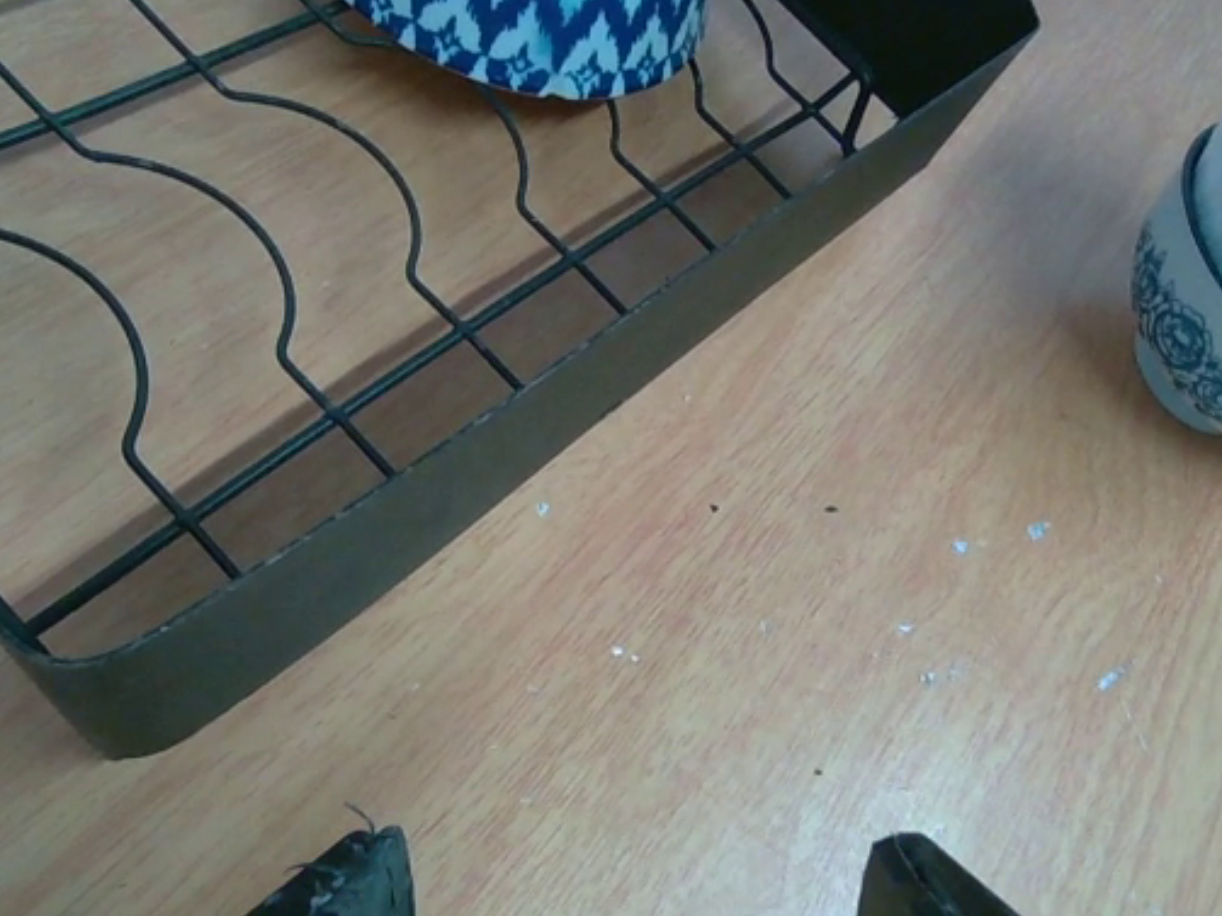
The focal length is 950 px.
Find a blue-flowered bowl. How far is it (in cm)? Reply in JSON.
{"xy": [569, 35], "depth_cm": 22.9}
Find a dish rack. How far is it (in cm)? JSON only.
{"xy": [827, 83], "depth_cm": 32.5}
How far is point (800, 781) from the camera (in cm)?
21.9
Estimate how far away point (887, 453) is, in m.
0.267
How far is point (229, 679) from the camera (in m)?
0.152
